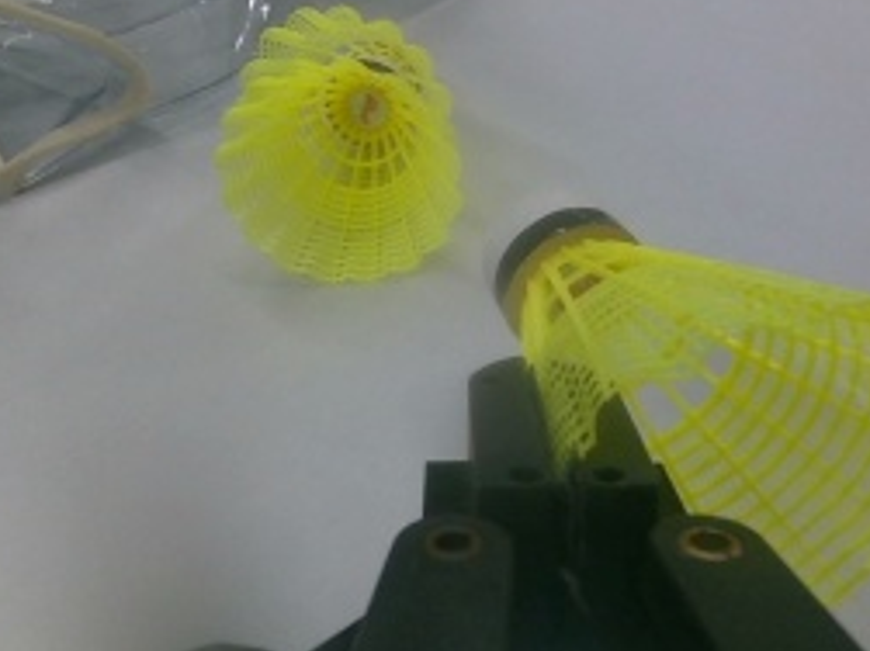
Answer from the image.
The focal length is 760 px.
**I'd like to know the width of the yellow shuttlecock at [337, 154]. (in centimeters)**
6.3 centimeters.

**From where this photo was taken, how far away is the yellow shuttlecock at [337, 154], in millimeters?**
239 millimeters.

